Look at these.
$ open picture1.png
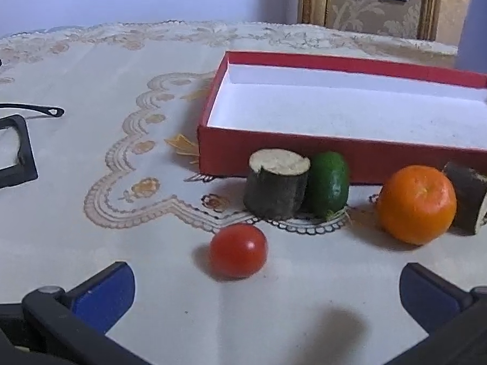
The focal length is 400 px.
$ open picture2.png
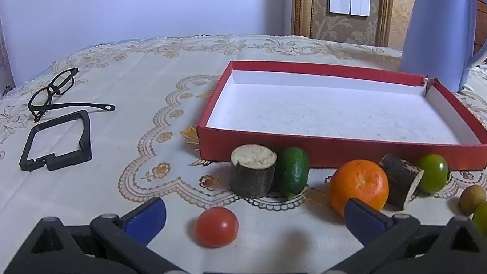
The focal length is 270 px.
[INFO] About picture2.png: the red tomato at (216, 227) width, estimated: 1.1 inches
